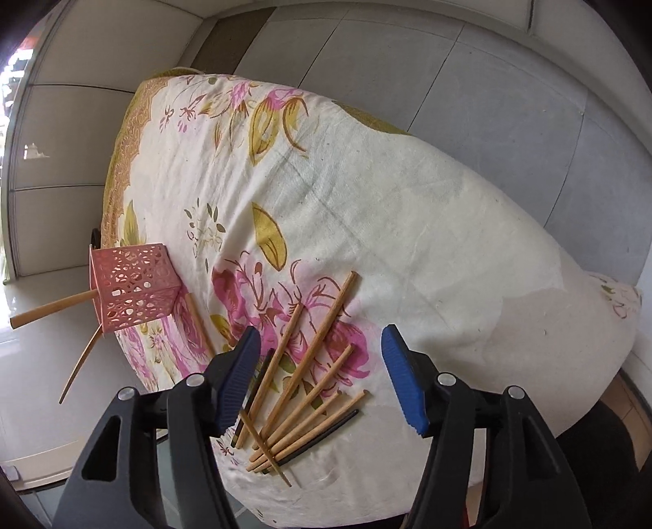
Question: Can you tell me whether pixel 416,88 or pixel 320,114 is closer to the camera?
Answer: Pixel 320,114

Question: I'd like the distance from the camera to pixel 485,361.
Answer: 105 mm

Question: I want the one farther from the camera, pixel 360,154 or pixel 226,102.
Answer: Pixel 226,102

